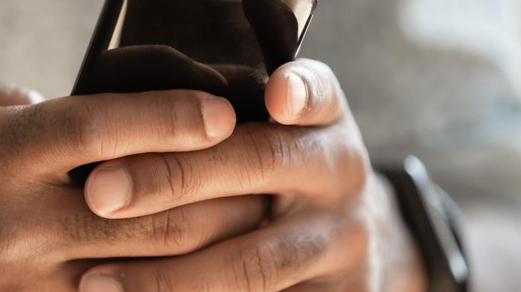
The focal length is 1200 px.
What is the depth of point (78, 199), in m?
0.387
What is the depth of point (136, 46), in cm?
37.1
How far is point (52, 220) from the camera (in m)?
0.384
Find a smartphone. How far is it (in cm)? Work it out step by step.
Pixel: (196, 37)
Endpoints: (84, 60), (313, 14)
Size in the image = √((313 - 84)² + (60 - 14)²) = 234 px
Physical size ≈ 7.2 cm
Depth = focal length × physical size / size in the image = 1200 × 7.2 / 234 = 36.9 cm
